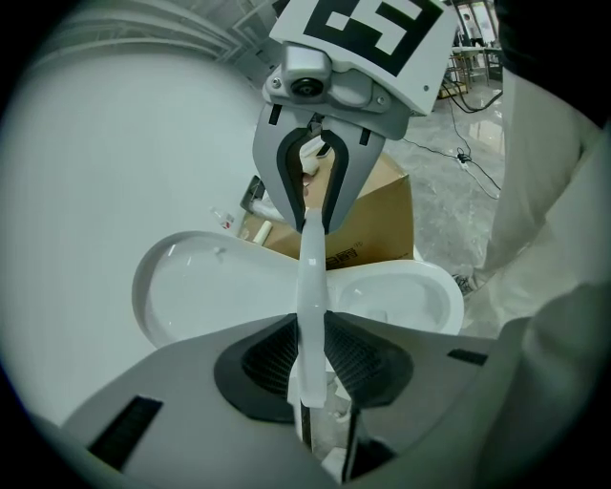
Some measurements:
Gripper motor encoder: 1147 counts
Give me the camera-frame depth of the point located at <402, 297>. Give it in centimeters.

50.4 cm, roughly.

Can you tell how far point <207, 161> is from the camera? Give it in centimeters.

Approximately 68.7 cm.

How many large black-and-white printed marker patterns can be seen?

One

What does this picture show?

A fisheye view shows two robot grippers above a white toilet, with a cardboard box behind it and a person in light trousers standing to the right.

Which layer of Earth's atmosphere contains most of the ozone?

The stratosphere

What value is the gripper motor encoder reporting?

1147 counts

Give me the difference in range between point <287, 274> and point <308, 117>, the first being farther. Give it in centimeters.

Estimated 43.9 cm.

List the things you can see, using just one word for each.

Gripper, toilet, box, person, cables, floor, wall

